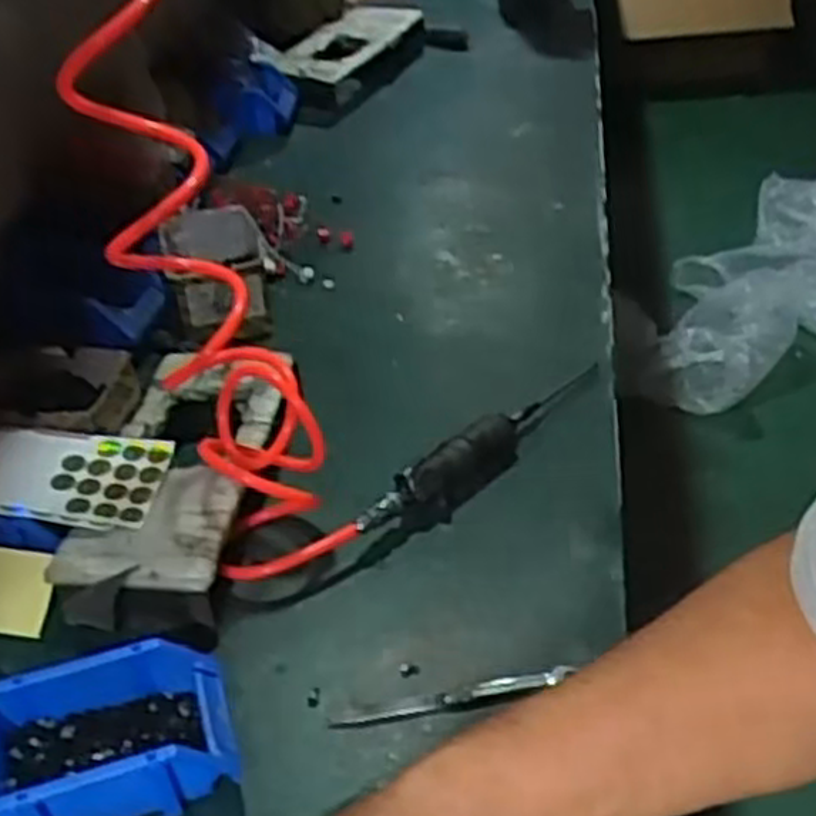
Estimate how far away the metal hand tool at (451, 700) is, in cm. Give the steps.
Edge pixels: (327, 727), (575, 671)
Physical span across the line of sight ≈ 21.1 cm
Span in pixels = √((575 − 327)² + (727 − 671)²) = 254 px
Focal length ≈ 1050 px
Distance = focal length × physical span ÷ span in pixels = 1050 × 21.1 ÷ 254 = 87.2 cm
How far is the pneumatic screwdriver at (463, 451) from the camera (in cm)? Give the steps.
Edge pixels: (361, 533), (596, 362)
Physical span across the line of sight ≈ 30.0 cm
Span in pixels = √((596 − 361)² + (533 − 362)²) = 291 px
Distance = focal length × physical span ÷ span in pixels = 1050 × 30.0 ÷ 291 = 108.2 cm
